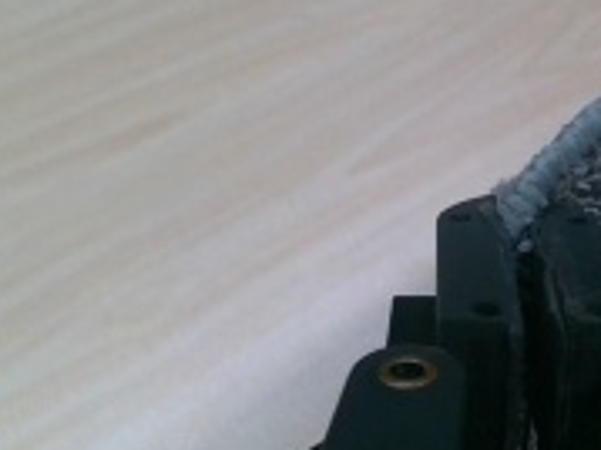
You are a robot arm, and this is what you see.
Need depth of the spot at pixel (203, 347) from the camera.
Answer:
roughly 21.2 centimeters
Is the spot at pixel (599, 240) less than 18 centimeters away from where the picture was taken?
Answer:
yes
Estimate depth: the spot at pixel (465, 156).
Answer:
roughly 23.5 centimeters
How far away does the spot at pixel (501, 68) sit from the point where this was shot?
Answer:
roughly 25.5 centimeters
